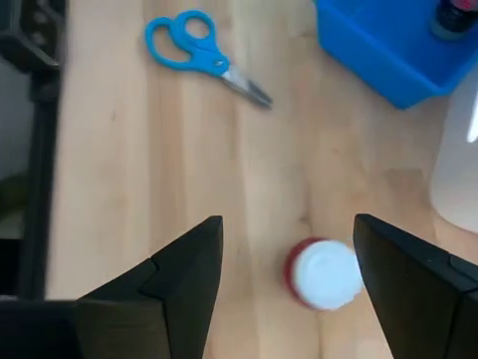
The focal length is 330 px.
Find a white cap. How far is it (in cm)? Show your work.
Position in the image: (328, 277)
Edges: (311, 244), (342, 306)
Size in the image = sqrt((342 - 311)^2 + (306 - 244)^2) = 69 px
True size: about 2.7 cm
Depth = focal length * true size / size in the image = 330 * 2.7 / 69 = 12.9 cm
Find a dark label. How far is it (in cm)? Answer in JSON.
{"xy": [456, 19], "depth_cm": 24.9}
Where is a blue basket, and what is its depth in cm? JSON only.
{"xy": [369, 38], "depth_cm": 20.8}
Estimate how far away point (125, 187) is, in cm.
23.9
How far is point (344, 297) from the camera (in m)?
0.130
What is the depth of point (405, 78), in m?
0.211
